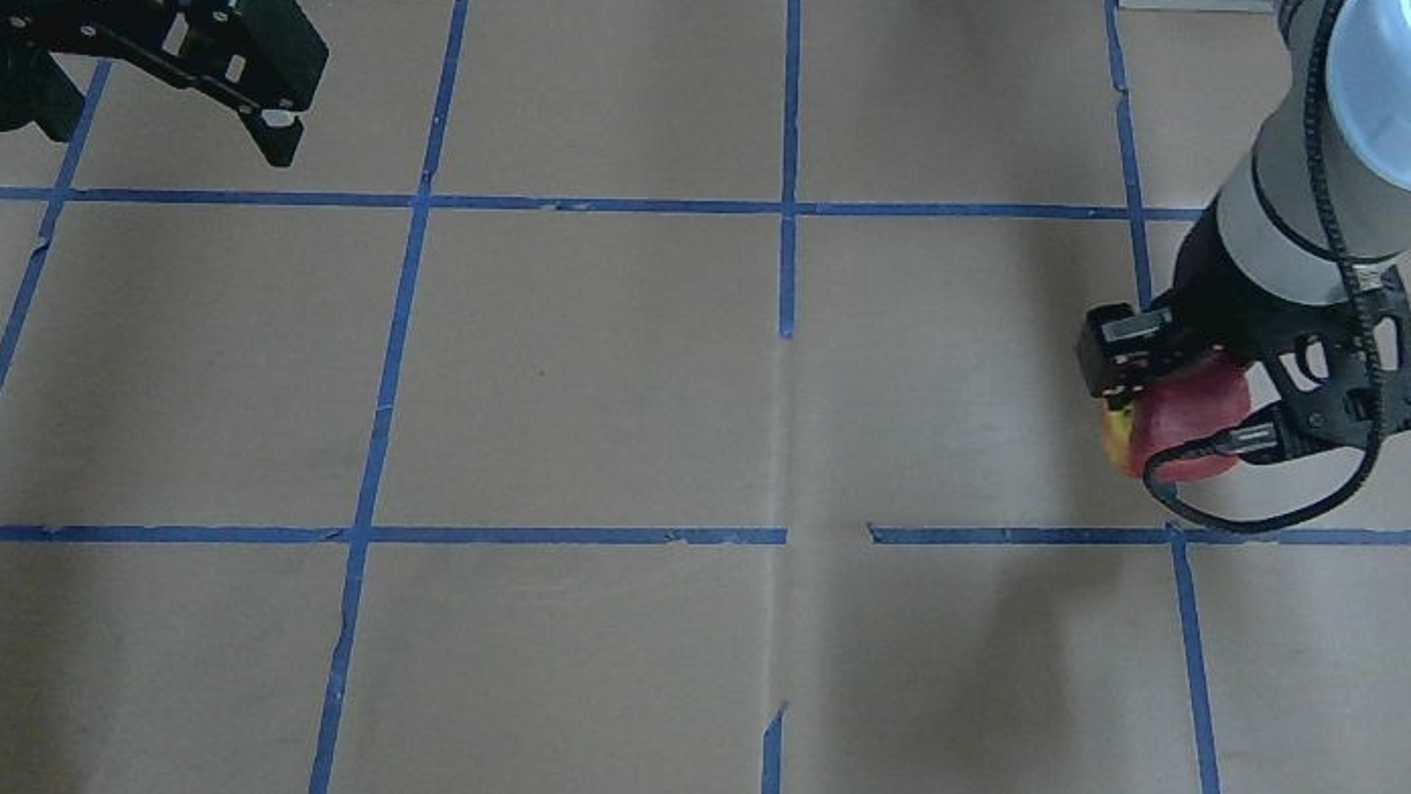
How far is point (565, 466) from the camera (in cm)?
87.0
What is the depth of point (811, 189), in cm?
98.1
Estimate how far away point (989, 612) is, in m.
0.83
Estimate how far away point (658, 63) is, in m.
1.03
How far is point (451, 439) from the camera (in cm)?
87.3
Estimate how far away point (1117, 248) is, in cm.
97.0
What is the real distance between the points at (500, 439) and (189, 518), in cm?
18.3
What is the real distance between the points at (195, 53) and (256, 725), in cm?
43.4
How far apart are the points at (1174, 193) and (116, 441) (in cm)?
70.2
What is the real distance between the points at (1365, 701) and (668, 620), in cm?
40.8
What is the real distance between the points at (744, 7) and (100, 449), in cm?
52.1
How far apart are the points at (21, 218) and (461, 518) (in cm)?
38.3
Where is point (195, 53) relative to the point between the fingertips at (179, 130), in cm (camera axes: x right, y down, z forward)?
3.9, -1.9, -6.4
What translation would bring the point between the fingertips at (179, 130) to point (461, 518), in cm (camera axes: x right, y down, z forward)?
3.0, 19.5, 27.4
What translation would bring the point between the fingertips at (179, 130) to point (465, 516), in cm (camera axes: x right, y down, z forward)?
3.2, 19.4, 27.5
